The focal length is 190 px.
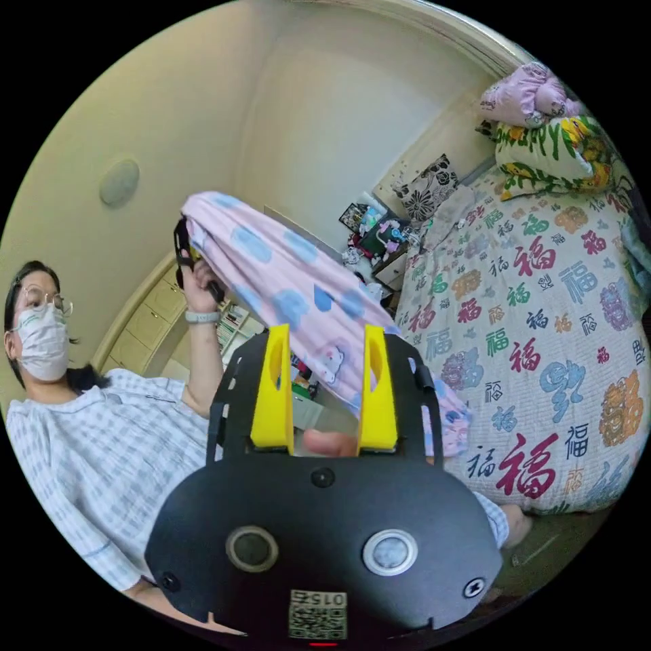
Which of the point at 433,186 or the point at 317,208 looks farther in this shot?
the point at 317,208

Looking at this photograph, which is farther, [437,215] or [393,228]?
[393,228]

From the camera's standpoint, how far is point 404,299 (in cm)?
123.5

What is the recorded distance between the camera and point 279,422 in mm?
64

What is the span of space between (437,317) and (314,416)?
1894 millimetres

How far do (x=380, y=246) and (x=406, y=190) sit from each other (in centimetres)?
64.7

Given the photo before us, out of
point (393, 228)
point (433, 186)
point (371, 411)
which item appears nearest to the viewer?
point (371, 411)

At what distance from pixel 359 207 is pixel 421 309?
4.860ft

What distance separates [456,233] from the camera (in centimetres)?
100.2

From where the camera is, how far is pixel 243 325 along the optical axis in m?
2.75

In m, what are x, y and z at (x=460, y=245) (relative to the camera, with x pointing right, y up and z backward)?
(0.796, 0.510, -0.916)

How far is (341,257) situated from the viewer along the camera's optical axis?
249.7 centimetres

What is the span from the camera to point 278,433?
0.198 ft

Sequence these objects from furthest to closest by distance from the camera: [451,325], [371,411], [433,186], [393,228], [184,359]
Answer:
[184,359] > [393,228] > [433,186] > [451,325] > [371,411]

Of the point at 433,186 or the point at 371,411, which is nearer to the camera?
the point at 371,411

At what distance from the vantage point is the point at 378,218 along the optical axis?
1.72m

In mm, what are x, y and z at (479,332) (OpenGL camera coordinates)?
(567, -8, -578)

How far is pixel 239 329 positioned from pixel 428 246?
2609mm

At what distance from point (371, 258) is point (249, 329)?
1999 millimetres

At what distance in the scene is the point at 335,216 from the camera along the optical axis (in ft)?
6.97

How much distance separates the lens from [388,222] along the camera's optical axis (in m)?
1.65

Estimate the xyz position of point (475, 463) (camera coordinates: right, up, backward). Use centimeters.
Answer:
(40.9, -36.8, -35.3)

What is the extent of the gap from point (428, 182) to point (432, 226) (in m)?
0.39
